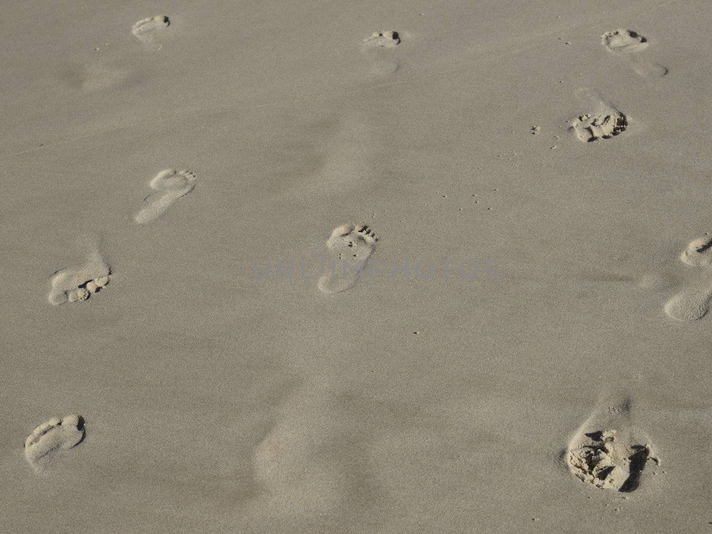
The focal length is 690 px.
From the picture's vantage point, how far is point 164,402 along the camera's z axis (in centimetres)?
232

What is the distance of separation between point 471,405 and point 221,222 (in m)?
1.29

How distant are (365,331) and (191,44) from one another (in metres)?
2.21

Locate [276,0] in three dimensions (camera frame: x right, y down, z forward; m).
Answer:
(-0.46, -1.55, 4.05)

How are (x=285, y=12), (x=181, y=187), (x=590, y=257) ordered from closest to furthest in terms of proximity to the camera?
(x=590, y=257), (x=181, y=187), (x=285, y=12)

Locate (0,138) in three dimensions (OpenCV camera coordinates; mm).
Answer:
(-1736, -628, 3438)

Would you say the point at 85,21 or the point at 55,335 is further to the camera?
the point at 85,21

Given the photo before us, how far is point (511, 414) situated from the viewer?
2.14 metres

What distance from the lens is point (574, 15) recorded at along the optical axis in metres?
3.62

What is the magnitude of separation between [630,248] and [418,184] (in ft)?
2.86

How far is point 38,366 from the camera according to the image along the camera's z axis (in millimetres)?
2480

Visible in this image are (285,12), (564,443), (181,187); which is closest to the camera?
(564,443)

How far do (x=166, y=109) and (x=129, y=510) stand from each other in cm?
203

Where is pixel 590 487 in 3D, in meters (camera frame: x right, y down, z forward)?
(0.67, 0.63, 1.97)

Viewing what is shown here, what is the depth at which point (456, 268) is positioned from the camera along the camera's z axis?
2.58m

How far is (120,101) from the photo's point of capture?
11.6 ft

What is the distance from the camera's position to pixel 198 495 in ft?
6.87

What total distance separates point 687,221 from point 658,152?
0.40 metres

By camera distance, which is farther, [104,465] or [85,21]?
[85,21]

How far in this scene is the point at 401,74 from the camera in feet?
11.3

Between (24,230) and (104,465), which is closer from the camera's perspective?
(104,465)

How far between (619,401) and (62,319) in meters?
1.98

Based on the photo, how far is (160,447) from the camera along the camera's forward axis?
7.26 ft
